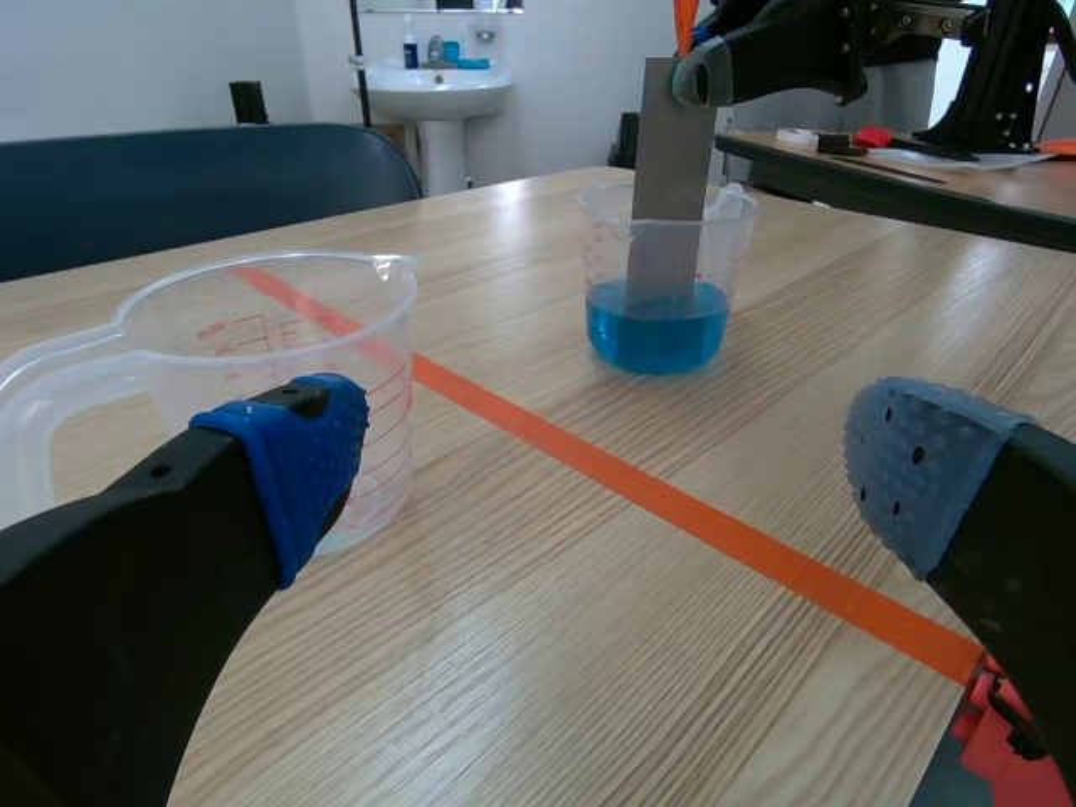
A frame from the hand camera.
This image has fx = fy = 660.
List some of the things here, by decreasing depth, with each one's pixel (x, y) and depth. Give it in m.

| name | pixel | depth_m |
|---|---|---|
| soap bottle | [411, 58] | 2.308 |
| white pedestal sink | [439, 101] | 2.166 |
| red plastic object | [868, 137] | 1.005 |
| dark blue chair | [69, 202] | 0.551 |
| clear plastic beaker | [659, 293] | 0.331 |
| clear plastic measuring jug | [204, 338] | 0.235 |
| orange tape strip | [910, 632] | 0.207 |
| red plastic object | [984, 733] | 0.179 |

